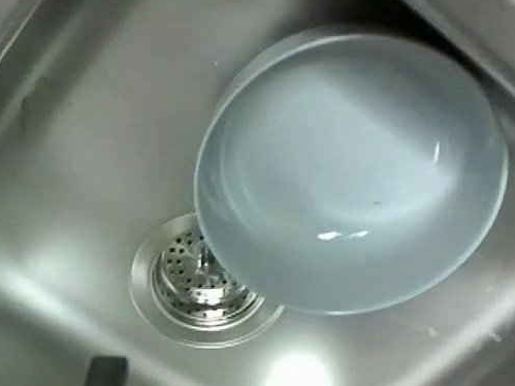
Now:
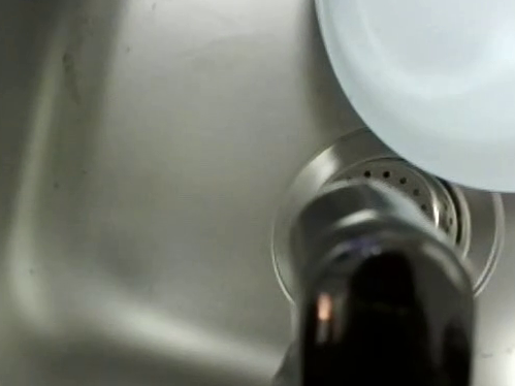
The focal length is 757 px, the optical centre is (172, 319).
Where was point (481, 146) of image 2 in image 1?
[280, 262]
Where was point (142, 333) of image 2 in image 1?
[19, 292]
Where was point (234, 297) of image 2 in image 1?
[93, 287]
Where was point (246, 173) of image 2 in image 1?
[128, 212]
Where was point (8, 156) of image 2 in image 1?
out of view
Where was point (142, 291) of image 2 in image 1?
[29, 264]
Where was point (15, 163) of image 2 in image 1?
out of view
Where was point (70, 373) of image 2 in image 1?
out of view
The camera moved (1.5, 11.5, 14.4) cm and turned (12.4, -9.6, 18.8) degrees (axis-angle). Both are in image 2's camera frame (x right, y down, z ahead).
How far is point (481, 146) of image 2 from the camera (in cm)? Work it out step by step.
In image 1: (280, 262)
Lens distortion: small
Without the rotation = (280, 262) rotated by (-12.4, 9.6, -18.8) degrees = (414, 370)
Parallax in y = 370 - 146 = 224 px
Pixels from centre = 370 - 319 = 51 px
Depth = (focal length · move down - pixels from centre · move ahead) / parallax = (757 · 11.5 - 51 · 14.4) / 224 = (8705.5 - 734.4) / 224 = 7971.1 / 224 = 35.6 cm
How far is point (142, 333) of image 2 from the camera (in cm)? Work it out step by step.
In image 1: (19, 292)
Lens distortion: small
Without the rotation = (19, 292) rotated by (-12.4, 9.6, -18.8) degrees = (171, 484)
Parallax in y = 484 - 333 = 151 px
Pixels from centre = 484 - 319 = 165 px
Depth = (focal length · move down - pixels from centre · move ahead) / parallax = (757 · 11.5 - 165 · 14.4) / 151 = (8705.5 - 2376) / 151 = 6329.5 / 151 = 41.9 cm
